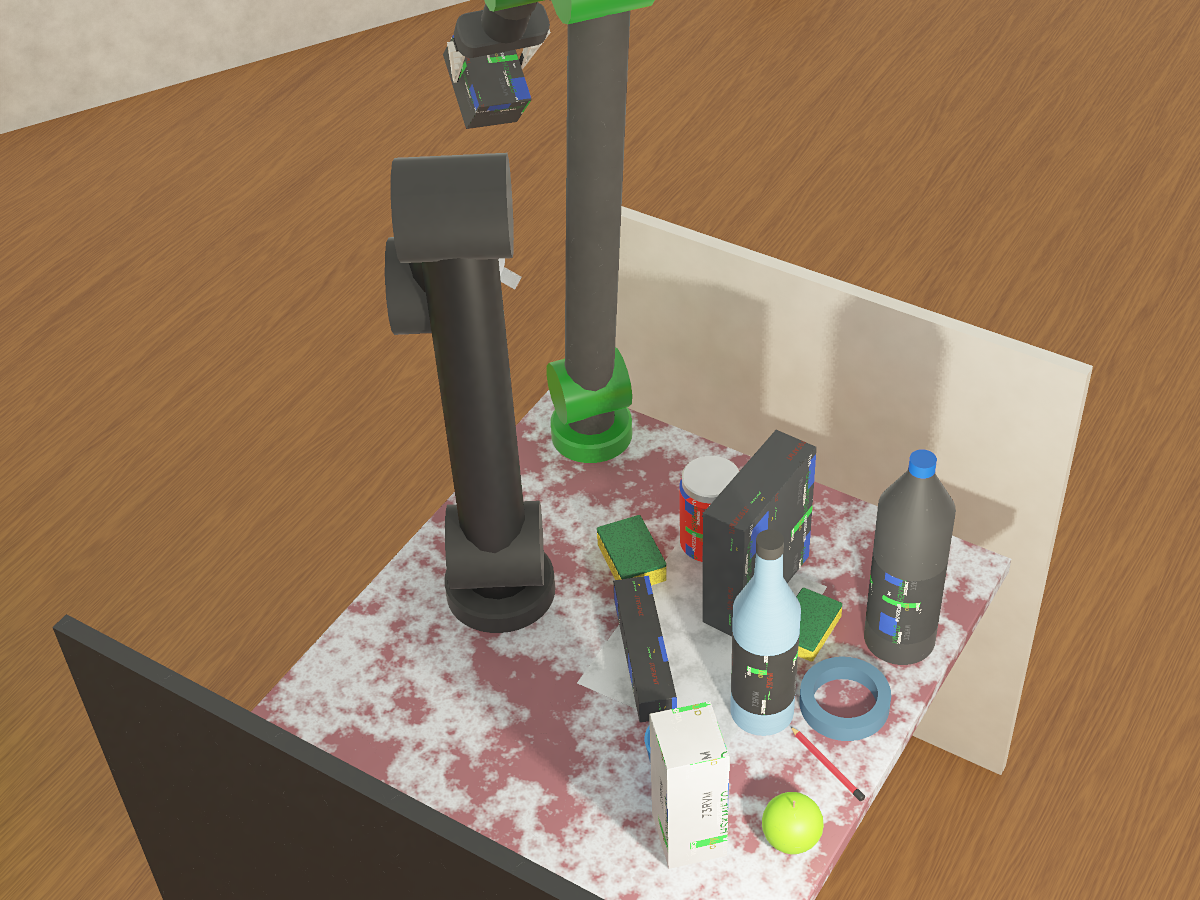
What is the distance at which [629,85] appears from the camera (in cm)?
425.8

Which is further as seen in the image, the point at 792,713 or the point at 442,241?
the point at 792,713

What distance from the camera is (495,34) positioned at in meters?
2.25

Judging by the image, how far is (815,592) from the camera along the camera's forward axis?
84.72 inches

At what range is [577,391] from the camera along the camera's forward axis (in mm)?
2291

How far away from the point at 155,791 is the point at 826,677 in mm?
791

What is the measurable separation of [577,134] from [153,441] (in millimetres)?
1739

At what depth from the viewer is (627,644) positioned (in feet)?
6.85

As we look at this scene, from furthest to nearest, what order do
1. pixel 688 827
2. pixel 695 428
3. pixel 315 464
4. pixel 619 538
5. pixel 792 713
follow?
pixel 315 464 > pixel 695 428 > pixel 619 538 > pixel 792 713 > pixel 688 827

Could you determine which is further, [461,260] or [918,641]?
[918,641]

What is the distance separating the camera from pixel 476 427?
76.12 inches

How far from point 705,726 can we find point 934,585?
365 mm

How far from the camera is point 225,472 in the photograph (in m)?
3.33

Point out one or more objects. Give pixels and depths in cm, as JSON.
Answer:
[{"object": "box", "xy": [490, 89], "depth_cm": 238.1}]

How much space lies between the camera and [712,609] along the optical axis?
83.77 inches

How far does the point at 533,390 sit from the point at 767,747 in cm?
156.1

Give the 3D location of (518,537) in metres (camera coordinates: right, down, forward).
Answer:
(-0.099, 0.106, 2.091)

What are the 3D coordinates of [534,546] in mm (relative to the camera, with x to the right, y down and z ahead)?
(-80, 117, 2090)
